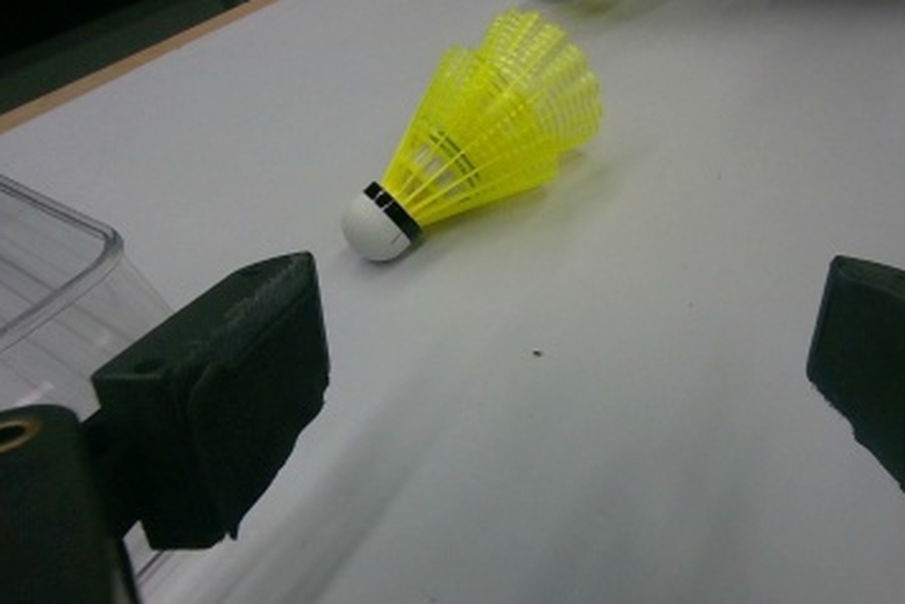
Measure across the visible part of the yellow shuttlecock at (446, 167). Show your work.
True size ≈ 11.7 cm
Opposite edges: (362, 252), (571, 43)
Size in the image = √((571 - 362)² + (252 - 43)²) = 296 px
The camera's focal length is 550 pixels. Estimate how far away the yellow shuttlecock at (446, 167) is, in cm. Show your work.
Distance = focal length · true size / size in the image = 550 · 11.7 / 296 = 21.7 cm
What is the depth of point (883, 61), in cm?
28.0
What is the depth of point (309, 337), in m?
0.09
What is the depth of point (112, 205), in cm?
26.9
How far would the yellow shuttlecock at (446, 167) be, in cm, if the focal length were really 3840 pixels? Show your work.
Distance = focal length · true size / size in the image = 3840 · 11.7 / 296 = 151.8 cm
